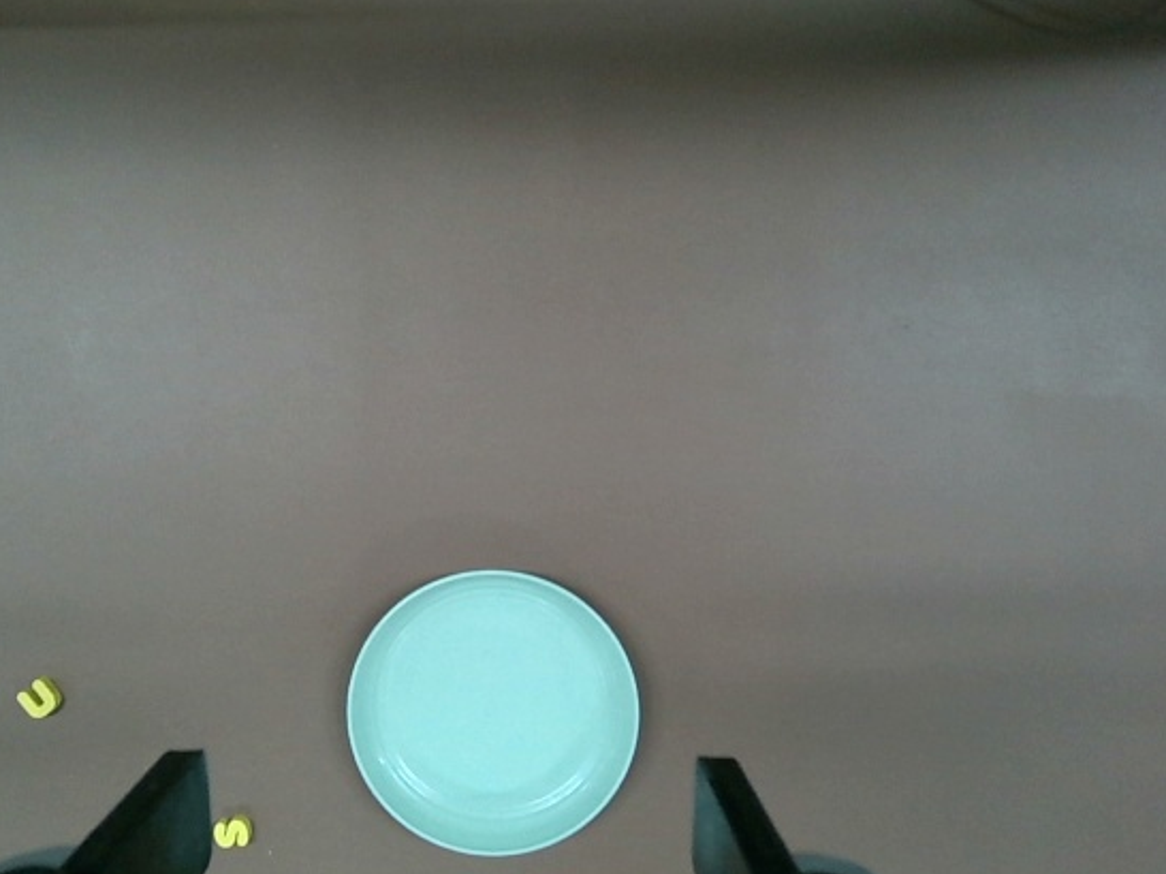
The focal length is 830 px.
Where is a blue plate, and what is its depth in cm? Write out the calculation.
Location: (492, 695)
Endpoints: (349, 713), (637, 713)
Size in pixels = 637 − 349 = 288 px
True size ≈ 19.7 cm
Distance = focal length × true size / size in pixels = 830 × 19.7 / 288 = 56.8 cm
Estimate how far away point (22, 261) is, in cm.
57.6
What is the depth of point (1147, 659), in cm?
57.1
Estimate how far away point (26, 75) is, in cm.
56.9
